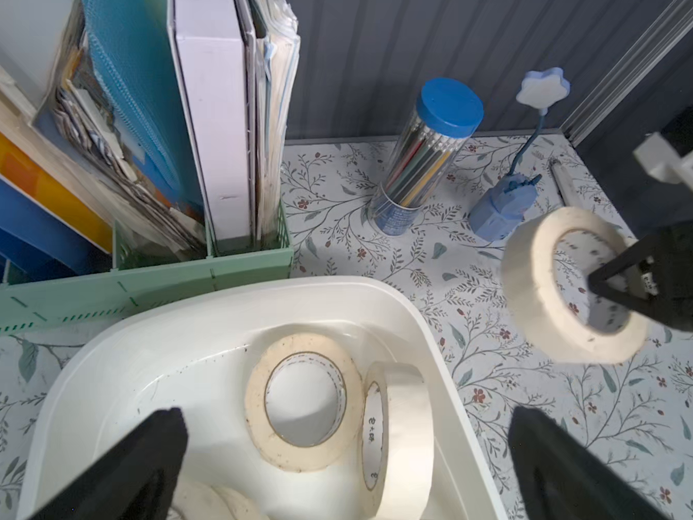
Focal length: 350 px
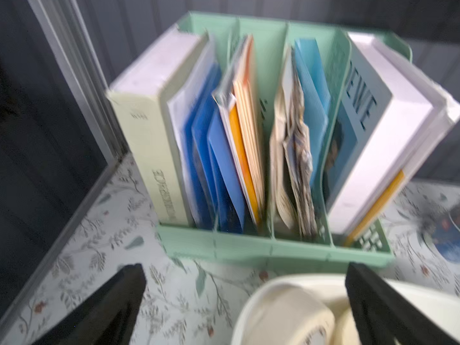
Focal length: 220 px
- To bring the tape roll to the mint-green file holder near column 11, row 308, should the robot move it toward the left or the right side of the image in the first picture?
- Left
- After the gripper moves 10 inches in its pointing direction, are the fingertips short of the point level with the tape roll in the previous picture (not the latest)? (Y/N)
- N
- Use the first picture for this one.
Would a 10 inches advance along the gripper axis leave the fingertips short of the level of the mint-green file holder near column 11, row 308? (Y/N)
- N
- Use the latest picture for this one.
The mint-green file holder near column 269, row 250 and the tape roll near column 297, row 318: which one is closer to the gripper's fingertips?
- The tape roll
